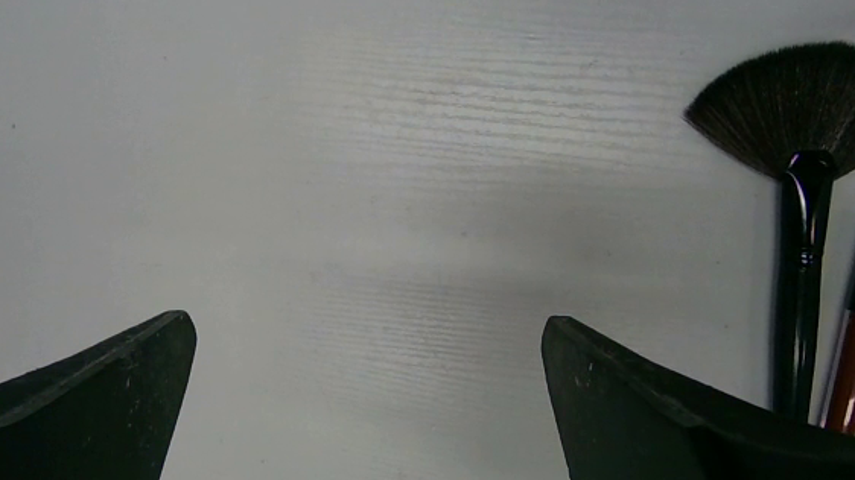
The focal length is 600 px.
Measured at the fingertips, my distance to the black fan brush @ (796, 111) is 18 cm.
